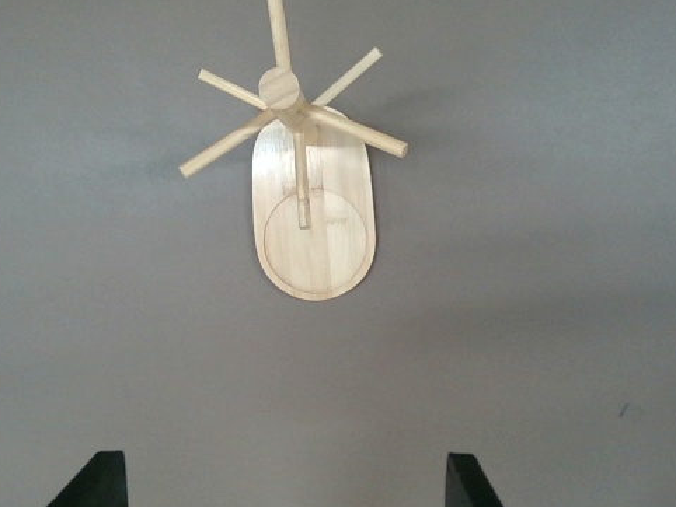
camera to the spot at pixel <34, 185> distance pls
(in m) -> 0.628
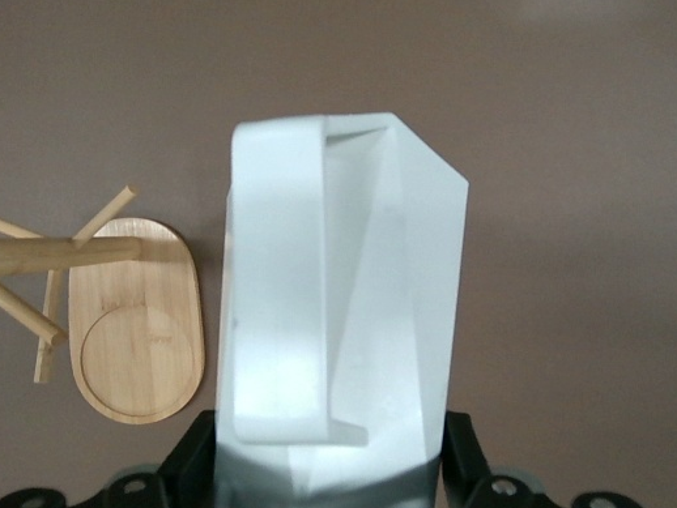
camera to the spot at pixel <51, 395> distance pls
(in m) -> 0.556
